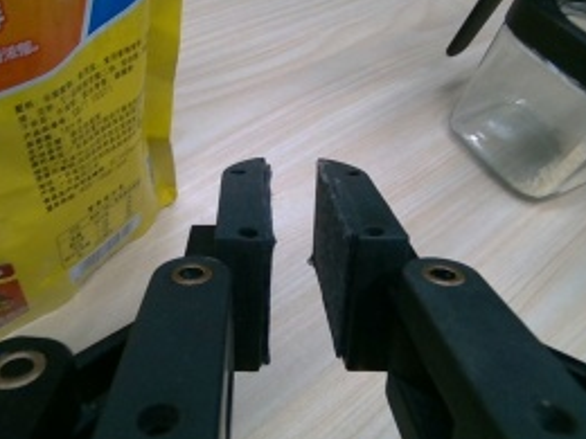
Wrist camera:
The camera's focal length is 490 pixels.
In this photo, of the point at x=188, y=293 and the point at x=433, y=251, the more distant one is the point at x=433, y=251.
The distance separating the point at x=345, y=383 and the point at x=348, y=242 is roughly 12 centimetres.
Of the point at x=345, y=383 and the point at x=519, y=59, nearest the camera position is the point at x=345, y=383.
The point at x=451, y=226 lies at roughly 24 centimetres from the camera.
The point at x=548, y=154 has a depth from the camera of 23 centimetres.
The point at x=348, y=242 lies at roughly 8 centimetres from the camera.
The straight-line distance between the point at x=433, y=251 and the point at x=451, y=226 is 2 centimetres.
